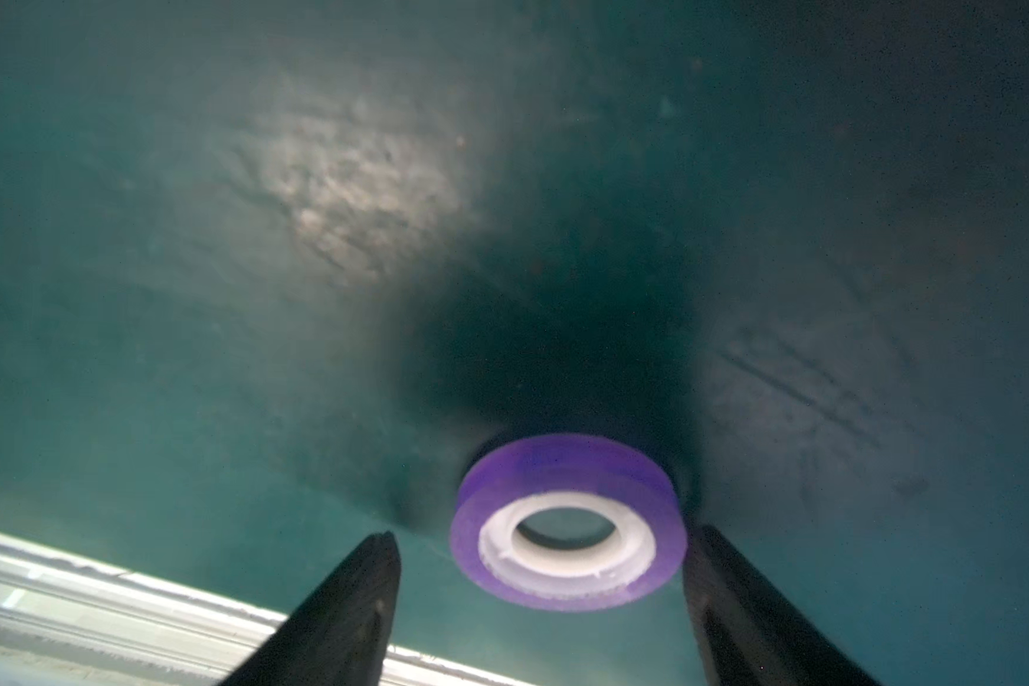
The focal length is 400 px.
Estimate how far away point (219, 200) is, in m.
0.062
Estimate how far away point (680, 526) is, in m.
0.088
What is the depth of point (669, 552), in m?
0.092
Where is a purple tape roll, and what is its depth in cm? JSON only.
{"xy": [553, 470], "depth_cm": 8.0}
